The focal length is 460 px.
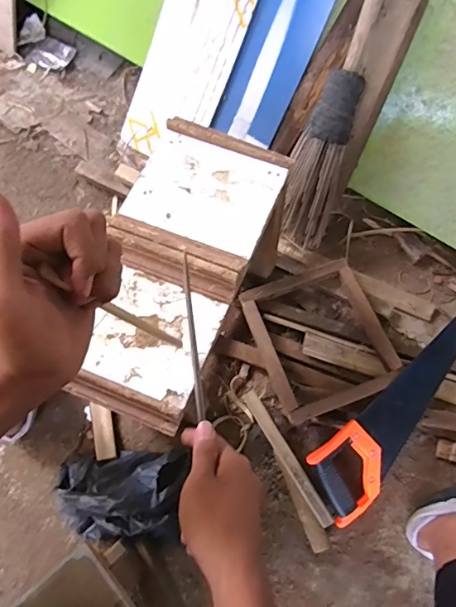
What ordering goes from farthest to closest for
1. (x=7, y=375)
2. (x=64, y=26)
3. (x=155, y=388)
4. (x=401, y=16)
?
(x=64, y=26), (x=401, y=16), (x=155, y=388), (x=7, y=375)

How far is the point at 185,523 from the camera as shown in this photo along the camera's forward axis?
362 millimetres

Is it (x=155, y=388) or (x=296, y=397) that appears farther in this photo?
(x=296, y=397)

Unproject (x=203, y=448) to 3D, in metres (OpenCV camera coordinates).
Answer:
(-0.022, 0.131, 0.410)

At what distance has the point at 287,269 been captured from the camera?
0.855 m

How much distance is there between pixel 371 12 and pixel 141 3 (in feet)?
1.647

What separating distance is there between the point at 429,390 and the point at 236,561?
51.1 cm

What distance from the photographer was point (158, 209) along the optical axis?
0.589 m

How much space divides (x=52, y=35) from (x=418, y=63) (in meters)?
0.816

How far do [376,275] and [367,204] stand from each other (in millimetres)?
153

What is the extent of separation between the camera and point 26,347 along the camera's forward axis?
0.265m

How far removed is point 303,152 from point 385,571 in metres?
0.680

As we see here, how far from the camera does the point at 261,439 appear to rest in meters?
0.775

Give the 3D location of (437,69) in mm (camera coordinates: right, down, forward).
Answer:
(323, -359, 719)

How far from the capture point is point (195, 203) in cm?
59.1

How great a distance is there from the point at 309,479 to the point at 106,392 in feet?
1.319

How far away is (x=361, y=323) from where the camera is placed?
82.5 centimetres

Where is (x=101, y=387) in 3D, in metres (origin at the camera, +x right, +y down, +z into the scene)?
(-0.138, 0.092, 0.502)

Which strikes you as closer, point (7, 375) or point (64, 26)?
point (7, 375)

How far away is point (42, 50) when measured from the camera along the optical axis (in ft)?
3.523

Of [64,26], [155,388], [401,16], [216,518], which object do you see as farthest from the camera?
[64,26]

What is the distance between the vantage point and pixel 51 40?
108.1 cm

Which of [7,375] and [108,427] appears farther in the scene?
[108,427]
